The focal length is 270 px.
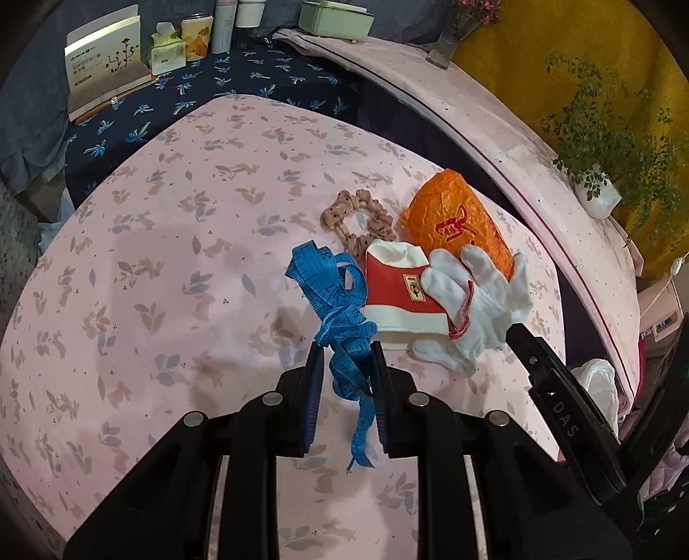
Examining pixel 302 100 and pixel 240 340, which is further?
pixel 302 100

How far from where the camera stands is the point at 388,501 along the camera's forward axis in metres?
0.154

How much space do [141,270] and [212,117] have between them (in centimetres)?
26.6

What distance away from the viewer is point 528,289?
0.622ft

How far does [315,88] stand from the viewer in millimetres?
499

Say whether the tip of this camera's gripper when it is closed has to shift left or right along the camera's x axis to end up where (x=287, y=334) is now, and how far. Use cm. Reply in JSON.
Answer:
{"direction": "left", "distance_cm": 4.5}

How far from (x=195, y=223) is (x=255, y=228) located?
2.39 inches

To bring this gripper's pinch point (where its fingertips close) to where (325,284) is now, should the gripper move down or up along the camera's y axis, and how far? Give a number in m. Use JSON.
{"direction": "up", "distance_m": 0.033}

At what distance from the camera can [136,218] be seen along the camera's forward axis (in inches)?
8.04

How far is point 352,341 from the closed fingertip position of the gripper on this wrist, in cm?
2.1

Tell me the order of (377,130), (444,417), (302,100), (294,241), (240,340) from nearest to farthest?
(444,417)
(240,340)
(294,241)
(302,100)
(377,130)

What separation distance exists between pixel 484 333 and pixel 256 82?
1.961ft

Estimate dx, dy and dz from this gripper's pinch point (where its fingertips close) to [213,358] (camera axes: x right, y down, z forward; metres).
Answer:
(-0.098, 0.024, 0.043)

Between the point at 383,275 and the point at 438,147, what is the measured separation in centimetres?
43.3

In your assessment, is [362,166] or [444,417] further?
[362,166]

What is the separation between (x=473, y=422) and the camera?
66mm

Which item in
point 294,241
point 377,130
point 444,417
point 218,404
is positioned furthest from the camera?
point 377,130

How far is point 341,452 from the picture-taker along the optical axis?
168 mm

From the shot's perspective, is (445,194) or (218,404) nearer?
(218,404)

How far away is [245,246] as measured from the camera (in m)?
0.223

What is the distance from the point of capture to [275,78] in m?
0.447

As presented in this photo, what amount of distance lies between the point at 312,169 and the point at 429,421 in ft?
0.940

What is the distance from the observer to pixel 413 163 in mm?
350

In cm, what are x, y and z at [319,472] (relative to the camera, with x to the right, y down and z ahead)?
(-1.9, 14.2, 15.7)

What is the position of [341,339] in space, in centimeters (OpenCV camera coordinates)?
(-0.2, 2.5, 11.2)

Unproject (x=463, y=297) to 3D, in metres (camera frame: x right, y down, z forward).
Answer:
(0.096, 0.014, 0.202)

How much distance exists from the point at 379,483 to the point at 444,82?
90.9 cm
